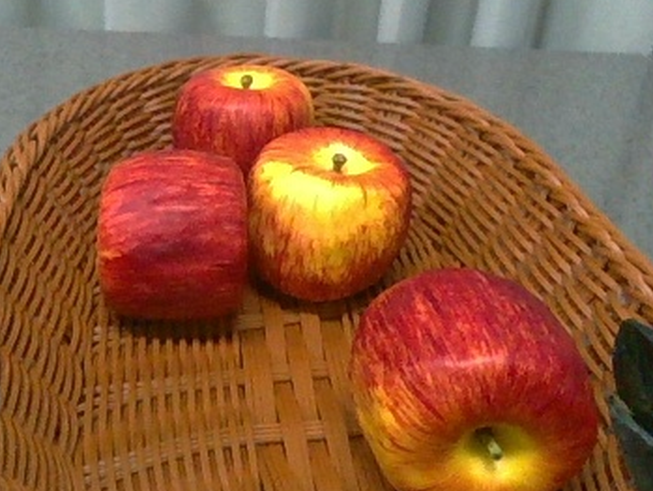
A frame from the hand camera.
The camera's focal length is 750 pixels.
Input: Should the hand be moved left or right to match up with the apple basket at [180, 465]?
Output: Hmm, left.
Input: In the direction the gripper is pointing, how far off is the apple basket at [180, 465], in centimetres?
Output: Around 9 centimetres to go.
